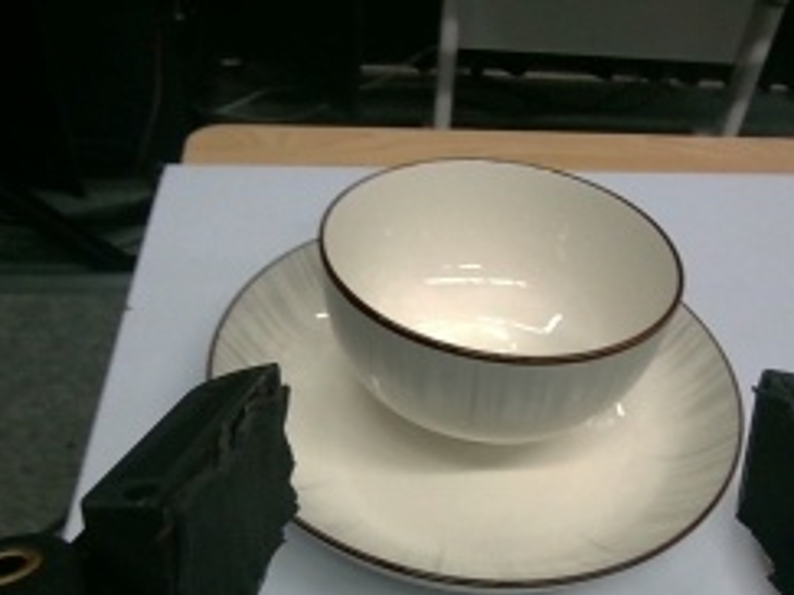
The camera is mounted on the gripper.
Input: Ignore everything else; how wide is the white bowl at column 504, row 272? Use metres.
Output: Maybe 0.109 m.
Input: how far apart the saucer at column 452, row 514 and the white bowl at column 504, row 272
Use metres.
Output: approx 0.109 m
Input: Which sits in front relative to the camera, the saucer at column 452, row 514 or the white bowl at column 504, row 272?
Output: the saucer
